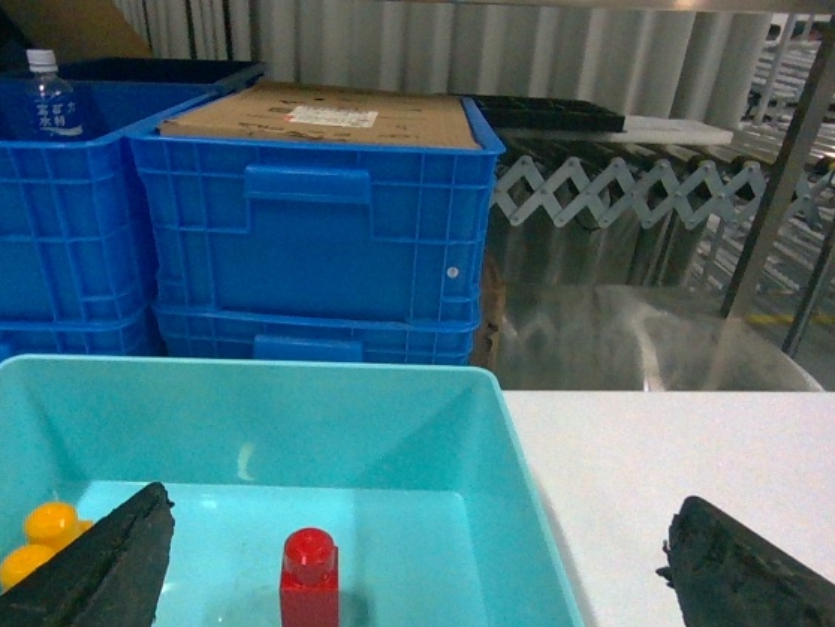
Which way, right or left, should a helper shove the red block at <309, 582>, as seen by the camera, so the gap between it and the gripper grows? left
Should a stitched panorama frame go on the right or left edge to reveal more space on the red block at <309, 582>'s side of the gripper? left
